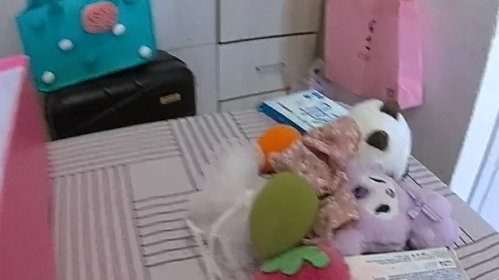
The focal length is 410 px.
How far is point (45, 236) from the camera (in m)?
0.254
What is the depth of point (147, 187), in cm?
34.6
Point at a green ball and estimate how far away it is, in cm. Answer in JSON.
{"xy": [285, 207], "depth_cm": 24.8}
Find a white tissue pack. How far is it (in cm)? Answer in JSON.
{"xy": [381, 276], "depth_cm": 25.2}
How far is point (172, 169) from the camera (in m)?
0.368
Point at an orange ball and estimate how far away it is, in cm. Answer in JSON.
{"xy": [273, 134], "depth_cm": 36.4}
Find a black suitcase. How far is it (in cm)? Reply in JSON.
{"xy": [159, 89], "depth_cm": 88.1}
